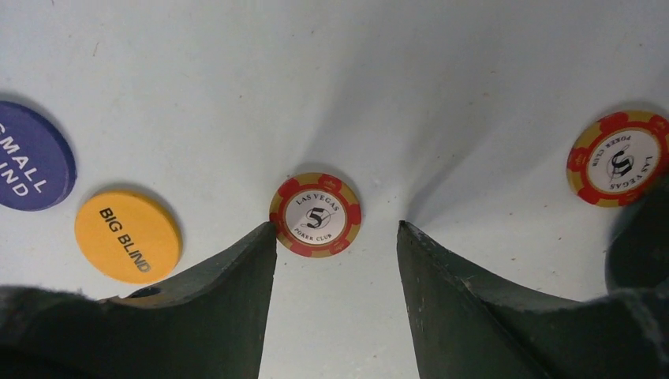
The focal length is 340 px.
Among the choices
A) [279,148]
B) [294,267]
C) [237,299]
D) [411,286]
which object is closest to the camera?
[237,299]

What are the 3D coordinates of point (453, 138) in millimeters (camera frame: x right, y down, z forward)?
(46, -21, 135)

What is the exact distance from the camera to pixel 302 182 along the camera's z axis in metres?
0.14

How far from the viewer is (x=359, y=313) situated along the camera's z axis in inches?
6.65

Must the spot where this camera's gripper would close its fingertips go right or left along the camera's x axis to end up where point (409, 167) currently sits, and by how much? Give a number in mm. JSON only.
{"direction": "right", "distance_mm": 30}

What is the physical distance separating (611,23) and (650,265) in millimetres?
88

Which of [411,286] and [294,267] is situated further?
[294,267]

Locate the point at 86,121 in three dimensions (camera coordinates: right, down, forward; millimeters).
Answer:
(-103, -28, 137)

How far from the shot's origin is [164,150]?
141mm

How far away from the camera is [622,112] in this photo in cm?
12.8

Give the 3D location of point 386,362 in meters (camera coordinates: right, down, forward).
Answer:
(0.027, 0.092, 0.181)

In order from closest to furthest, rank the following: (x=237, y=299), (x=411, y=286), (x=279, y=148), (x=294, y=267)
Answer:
(x=237, y=299), (x=411, y=286), (x=279, y=148), (x=294, y=267)

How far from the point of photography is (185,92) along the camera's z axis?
0.13 m

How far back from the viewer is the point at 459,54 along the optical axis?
4.88 inches

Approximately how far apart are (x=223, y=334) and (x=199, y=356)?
0.49 inches

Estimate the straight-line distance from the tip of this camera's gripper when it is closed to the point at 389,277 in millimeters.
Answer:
37

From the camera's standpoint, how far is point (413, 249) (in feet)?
0.38

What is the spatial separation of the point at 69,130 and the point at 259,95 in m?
0.08

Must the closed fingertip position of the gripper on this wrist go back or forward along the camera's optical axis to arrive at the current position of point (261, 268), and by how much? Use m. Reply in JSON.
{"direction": "back", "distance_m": 0.032}

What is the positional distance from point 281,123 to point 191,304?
0.09 metres

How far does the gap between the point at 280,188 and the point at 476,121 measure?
84mm

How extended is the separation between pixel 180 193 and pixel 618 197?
7.33 inches

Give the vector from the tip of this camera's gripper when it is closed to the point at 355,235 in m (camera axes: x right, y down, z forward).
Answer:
(0.009, 0.003, 0.001)

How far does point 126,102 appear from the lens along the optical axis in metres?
0.13

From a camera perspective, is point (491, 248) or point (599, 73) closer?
point (599, 73)

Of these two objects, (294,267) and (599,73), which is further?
(294,267)

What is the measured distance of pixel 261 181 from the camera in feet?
0.47
